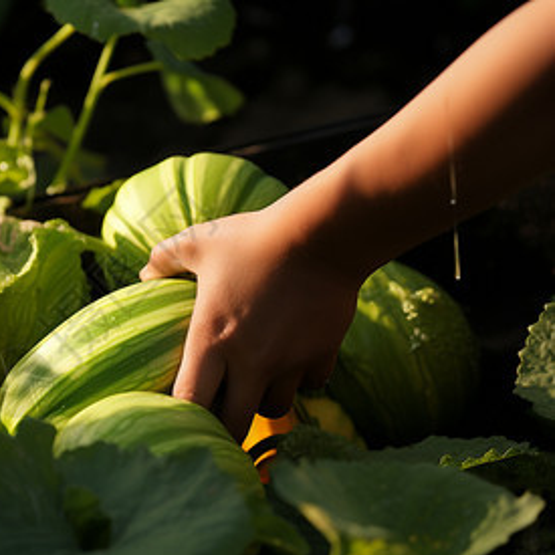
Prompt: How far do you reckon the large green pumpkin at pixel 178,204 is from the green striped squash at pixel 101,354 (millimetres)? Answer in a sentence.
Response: Taking depth into account, the large green pumpkin at pixel 178,204 and the green striped squash at pixel 101,354 are 195 millimeters apart.

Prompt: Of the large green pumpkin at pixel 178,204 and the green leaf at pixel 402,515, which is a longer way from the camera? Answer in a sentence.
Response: In this photo, of the large green pumpkin at pixel 178,204 and the green leaf at pixel 402,515, the more distant one is the large green pumpkin.

